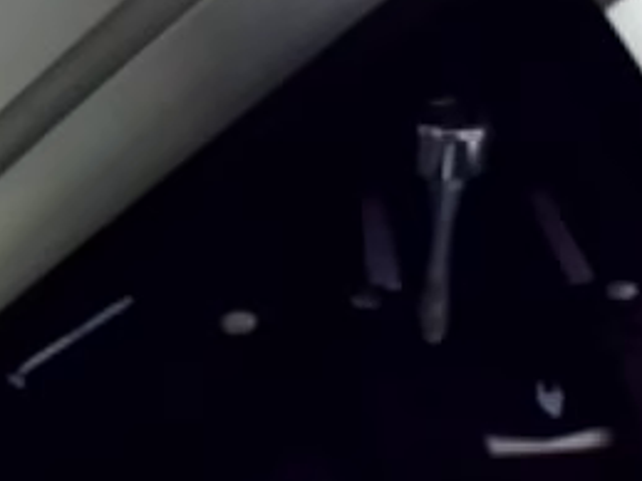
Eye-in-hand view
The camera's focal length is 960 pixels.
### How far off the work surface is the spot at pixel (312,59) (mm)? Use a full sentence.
Measured up from the work surface, the spot at pixel (312,59) is at 0 millimetres.

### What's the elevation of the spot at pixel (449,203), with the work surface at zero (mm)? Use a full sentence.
The spot at pixel (449,203) is 21 millimetres above the work surface.

